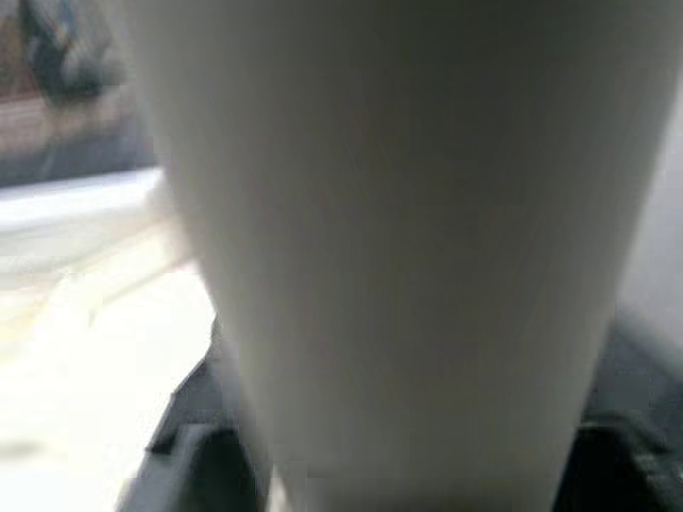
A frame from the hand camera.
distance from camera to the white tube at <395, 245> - 0.041 metres
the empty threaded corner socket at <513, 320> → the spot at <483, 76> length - not in view
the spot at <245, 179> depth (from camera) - 0.041 metres
